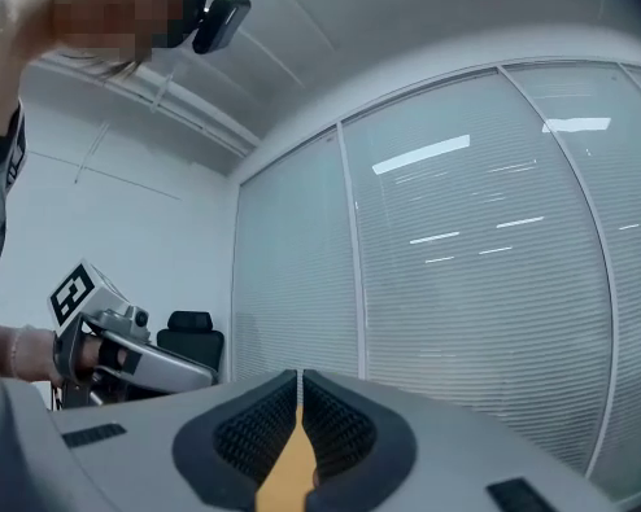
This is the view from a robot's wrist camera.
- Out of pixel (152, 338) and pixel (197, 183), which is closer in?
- Pixel (152, 338), it seems.
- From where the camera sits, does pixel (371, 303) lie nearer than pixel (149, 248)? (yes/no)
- Yes
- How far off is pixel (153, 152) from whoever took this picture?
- Its depth is about 4.4 feet.
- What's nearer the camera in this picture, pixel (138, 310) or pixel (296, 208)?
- Pixel (138, 310) is the nearer one.
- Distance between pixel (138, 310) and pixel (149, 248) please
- ~5.1 feet
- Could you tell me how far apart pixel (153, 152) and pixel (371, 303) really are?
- I'd say 7.2 feet.
